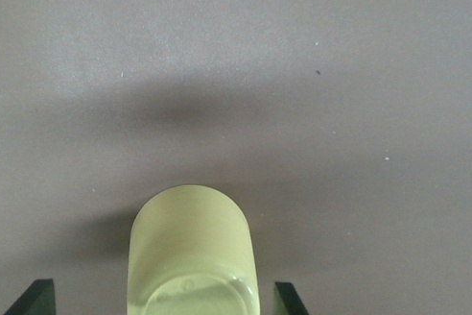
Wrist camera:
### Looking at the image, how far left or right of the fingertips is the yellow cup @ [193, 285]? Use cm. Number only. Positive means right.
1.1

